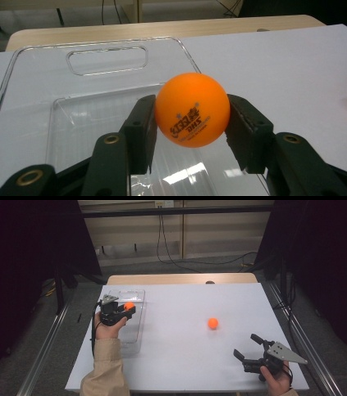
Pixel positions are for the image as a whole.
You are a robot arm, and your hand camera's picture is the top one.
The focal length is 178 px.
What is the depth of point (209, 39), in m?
0.36
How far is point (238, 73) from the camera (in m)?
0.30
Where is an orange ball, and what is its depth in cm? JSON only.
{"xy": [191, 109], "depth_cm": 6.8}
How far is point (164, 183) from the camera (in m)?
0.18
